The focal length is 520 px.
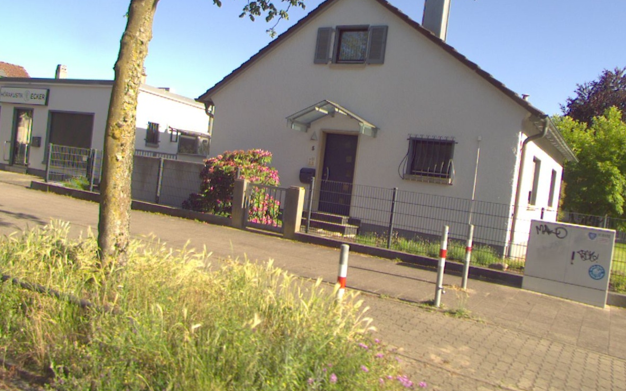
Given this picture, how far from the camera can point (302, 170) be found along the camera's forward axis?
13724mm

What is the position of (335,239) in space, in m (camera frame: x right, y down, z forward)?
(0.49, 0.93, 11.41)

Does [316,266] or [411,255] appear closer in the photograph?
[316,266]

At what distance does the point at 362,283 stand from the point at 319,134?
22.3 ft

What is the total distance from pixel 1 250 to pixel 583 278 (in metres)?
7.88

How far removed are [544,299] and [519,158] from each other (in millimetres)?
4334

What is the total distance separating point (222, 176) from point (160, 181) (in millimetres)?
1816

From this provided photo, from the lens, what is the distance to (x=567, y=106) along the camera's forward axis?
4387 cm

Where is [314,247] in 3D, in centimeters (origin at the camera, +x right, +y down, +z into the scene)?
(2, 94, 991)

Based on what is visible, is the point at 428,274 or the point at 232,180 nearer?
the point at 428,274

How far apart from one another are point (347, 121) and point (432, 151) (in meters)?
2.64

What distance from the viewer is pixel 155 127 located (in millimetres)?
18130

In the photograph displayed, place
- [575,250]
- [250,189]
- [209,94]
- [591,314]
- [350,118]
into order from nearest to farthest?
1. [591,314]
2. [575,250]
3. [250,189]
4. [350,118]
5. [209,94]

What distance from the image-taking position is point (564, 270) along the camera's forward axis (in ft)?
25.0

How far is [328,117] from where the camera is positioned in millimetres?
13326

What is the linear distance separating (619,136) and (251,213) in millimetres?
19090

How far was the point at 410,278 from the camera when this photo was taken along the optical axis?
25.9 feet

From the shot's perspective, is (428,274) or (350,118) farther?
(350,118)

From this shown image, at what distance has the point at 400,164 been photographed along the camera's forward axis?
12.4 metres

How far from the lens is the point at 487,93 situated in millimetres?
11368

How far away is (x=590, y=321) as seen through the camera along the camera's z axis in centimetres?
660

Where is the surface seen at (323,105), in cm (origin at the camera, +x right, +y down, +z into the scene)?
(27, -224, 1338)

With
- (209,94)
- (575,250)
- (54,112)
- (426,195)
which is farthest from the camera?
(54,112)
